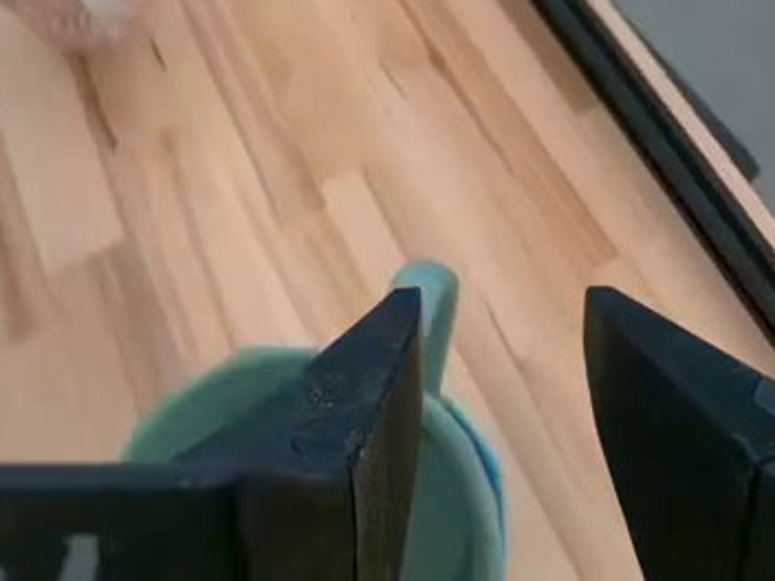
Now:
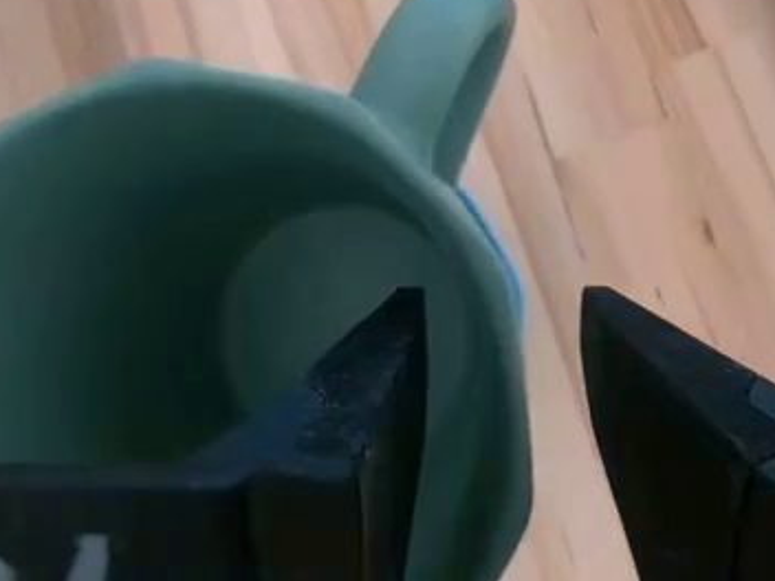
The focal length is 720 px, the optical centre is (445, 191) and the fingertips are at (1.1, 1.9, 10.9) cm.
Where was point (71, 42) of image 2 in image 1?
[122, 323]
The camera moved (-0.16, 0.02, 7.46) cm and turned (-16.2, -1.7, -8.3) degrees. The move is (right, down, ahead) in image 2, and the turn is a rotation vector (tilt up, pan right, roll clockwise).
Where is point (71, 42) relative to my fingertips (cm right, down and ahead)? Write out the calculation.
Match in image 1: (122, 323)
Lens distortion: small
Corrected for the turn = (122, 323) rotated by (16.2, 1.7, 8.3) degrees = (147, 72)
Disparity in x = 147 - 71 = 76 px
Pixels from centre = 147 - 445 = -298 px
Depth = (focal length * move right - pixels from centre * move ahead) / disparity = (720 * (-0.16) - (-298) * 7.46) / 76 = (-115.2 - (-2223.08)) / 76 = 2107.88 / 76 = 27.7 cm
Right of the camera ~ -14.6 cm
Down from the camera ~ -5.7 cm
From the fingertips = (right, down, depth) - fingertips = (-14.6, -5.7, 27.7) - (1.1, 1.9, 10.9) = (-15.7, -7.6, 16.8) cm
Would closing now pinch that exact spot? no
